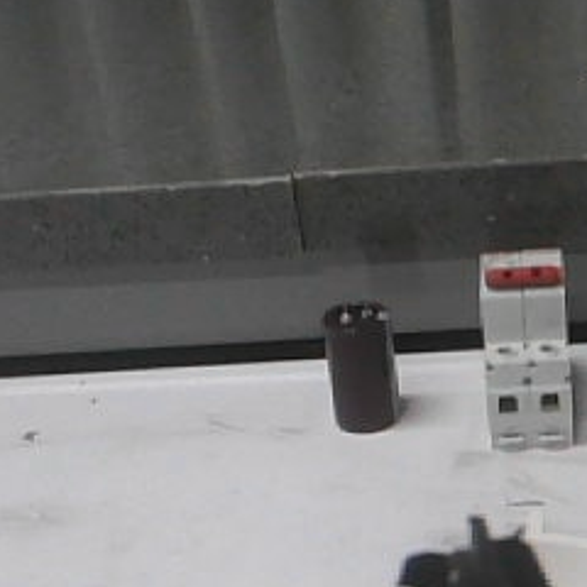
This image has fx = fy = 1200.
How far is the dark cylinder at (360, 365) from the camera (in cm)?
52.9
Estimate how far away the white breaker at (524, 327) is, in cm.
50.4
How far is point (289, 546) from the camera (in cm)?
46.1
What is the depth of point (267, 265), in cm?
58.7
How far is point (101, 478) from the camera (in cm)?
51.6
